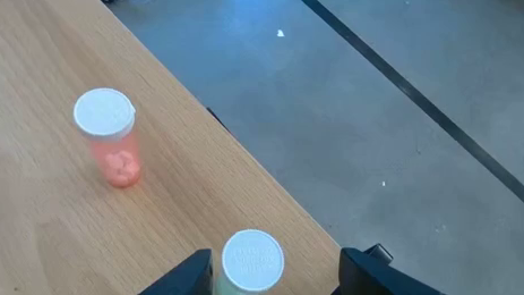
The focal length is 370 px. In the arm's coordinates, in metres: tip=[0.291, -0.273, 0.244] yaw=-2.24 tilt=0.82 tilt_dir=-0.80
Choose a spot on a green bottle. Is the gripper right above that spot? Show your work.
Green bottle: pixel (250, 268)
Spot straight below the gripper: (258, 293)
Gap right in the image ≈ -0.003 m
Gap up in the image ≈ 0.010 m
Image right, in the arm's axes = (cos(yaw), sin(yaw)) = (cos(-2.24), sin(-2.24)) = (-0.620, -0.784)
Image up, in the arm's axes = (-sin(yaw), cos(yaw)) = (0.784, -0.620)
Move = gap right * image right + gap up * image up = -0.003 * (-0.620, -0.784) + 0.010 * (0.784, -0.620) = (0.010, -0.004) m
Target = tip + move = (0.291, -0.273) + (0.010, -0.004) = (0.301, -0.277) m
Length of the move = sqrt(0.010^2 + (-0.004)^2) = 0.011 m
Lined up (within 0.02 m)? 0.011 < 0.02, so yes
